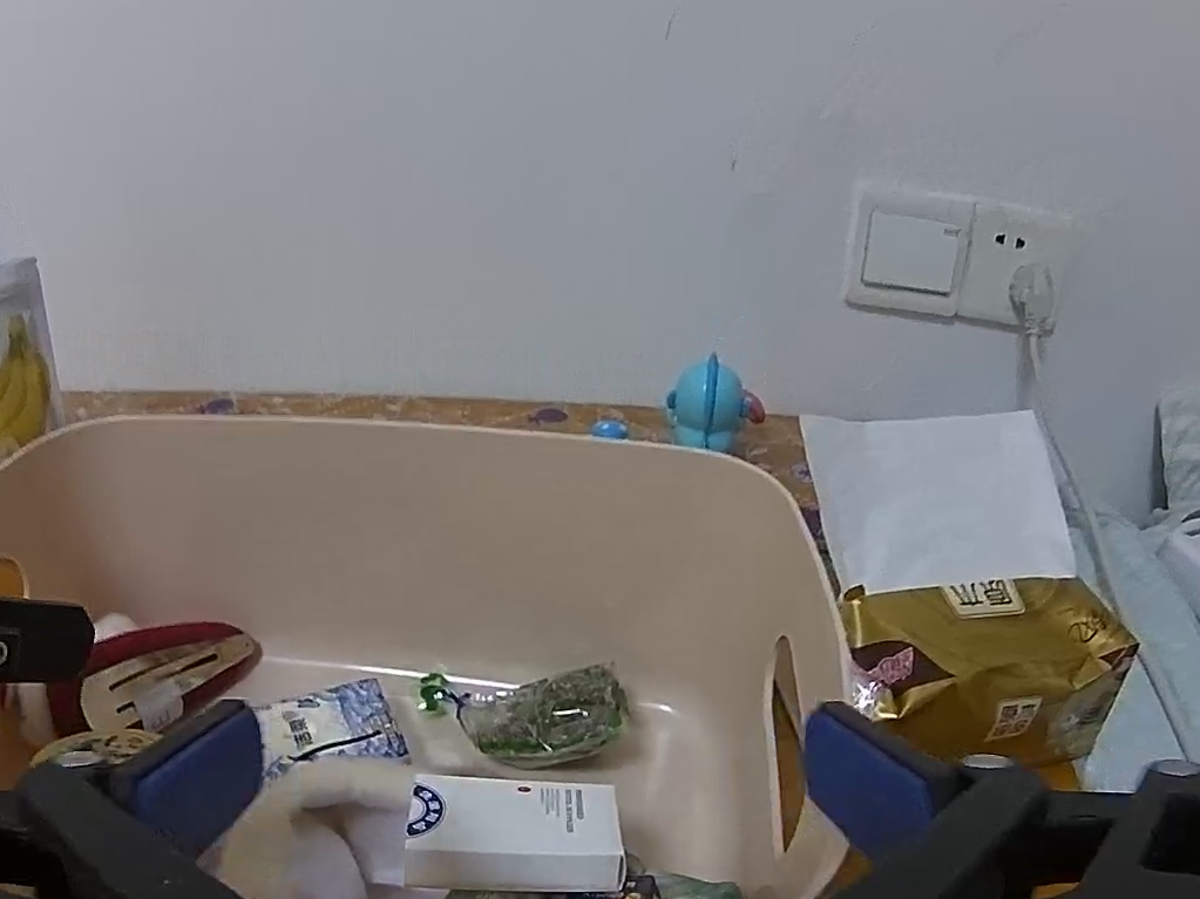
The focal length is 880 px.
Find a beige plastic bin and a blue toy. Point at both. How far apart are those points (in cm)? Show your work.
Beige plastic bin: pixel (392, 553), depth: about 33.7 cm
Blue toy: pixel (705, 406), depth: about 50.9 cm
Offset across the image: about 17.2 cm
Depth offset = 50.9 - 33.7 = 17.2 cm
Distance = sqrt(offset across the image^2 + depth offset^2) = sqrt(17.2^2 + 17.2^2) = 24.3 cm
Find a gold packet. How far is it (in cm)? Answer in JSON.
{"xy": [1018, 669], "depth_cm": 28.3}
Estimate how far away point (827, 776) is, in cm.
12.3
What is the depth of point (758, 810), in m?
0.253
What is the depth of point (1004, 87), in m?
0.478
